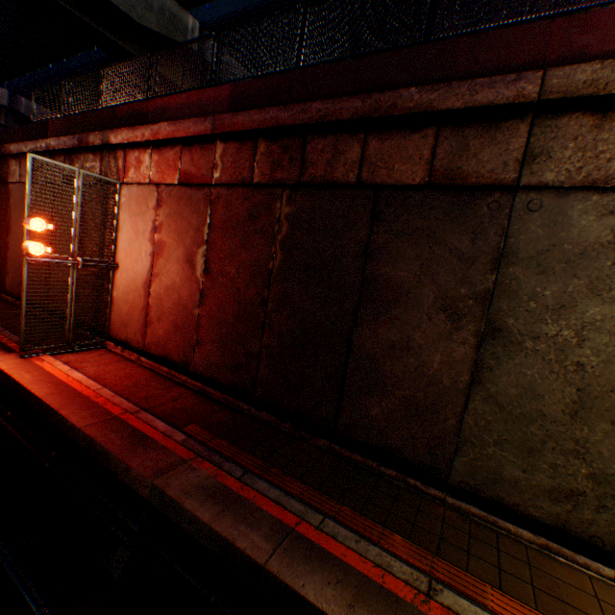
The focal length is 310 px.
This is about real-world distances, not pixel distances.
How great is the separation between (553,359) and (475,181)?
276 centimetres

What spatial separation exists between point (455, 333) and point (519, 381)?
1.06 metres

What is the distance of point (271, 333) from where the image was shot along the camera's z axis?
21.5ft

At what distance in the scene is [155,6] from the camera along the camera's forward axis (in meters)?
14.5

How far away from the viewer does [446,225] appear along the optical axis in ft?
15.8

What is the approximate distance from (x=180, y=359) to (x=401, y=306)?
5812mm

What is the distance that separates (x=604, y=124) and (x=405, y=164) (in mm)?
2441

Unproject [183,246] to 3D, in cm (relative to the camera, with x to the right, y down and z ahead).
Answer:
(-317, -155, 783)

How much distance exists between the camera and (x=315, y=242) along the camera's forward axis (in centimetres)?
595

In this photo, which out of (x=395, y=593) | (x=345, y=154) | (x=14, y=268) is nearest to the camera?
(x=395, y=593)

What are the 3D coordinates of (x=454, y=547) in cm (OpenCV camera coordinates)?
(192, 314, 402)

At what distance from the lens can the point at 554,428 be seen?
13.9 ft

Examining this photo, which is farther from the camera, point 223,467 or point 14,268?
point 14,268

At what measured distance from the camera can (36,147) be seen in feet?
36.7

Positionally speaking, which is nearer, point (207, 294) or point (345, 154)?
point (345, 154)

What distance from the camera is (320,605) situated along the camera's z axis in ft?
10.1

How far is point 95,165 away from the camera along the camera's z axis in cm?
962

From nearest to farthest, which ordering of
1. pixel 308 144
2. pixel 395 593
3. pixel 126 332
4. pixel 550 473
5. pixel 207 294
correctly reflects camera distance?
1. pixel 395 593
2. pixel 550 473
3. pixel 308 144
4. pixel 207 294
5. pixel 126 332

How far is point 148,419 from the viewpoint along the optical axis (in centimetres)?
584

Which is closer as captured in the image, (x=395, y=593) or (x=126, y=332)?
(x=395, y=593)

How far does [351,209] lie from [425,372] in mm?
3119

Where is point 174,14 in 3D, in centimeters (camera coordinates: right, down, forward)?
(-665, -1463, 1538)

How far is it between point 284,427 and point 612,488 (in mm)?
4972
